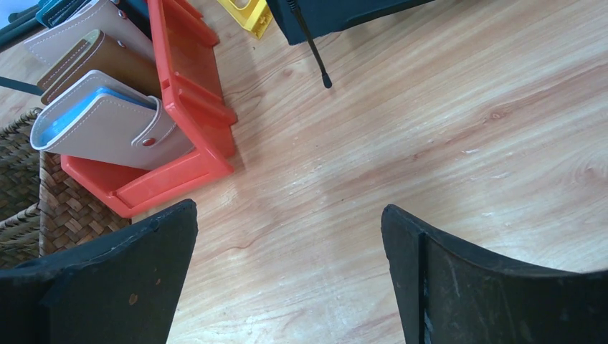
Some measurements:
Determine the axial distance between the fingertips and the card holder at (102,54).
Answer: Roughly 11.5 cm
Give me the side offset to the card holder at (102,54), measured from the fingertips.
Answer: Left: 13.2 cm
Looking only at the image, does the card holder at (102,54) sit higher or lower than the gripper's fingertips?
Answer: Higher
